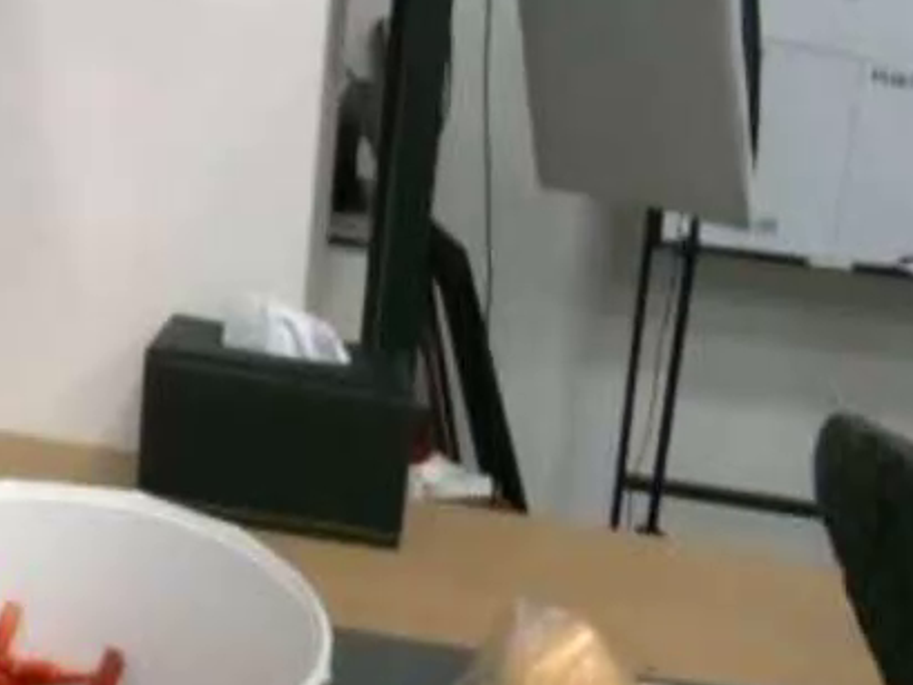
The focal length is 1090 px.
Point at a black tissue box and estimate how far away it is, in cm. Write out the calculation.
Pixel: (255, 438)
Opposite edges: (143, 404), (409, 459)
Apparent size = √((409 − 143)² + (459 − 404)²) = 272 px
Real size ≈ 19.4 cm
Distance from the camera = focal length × real size / apparent size = 1090 × 19.4 / 272 = 77.7 cm
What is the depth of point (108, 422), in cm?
92.0
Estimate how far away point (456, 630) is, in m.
0.69
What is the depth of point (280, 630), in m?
0.46
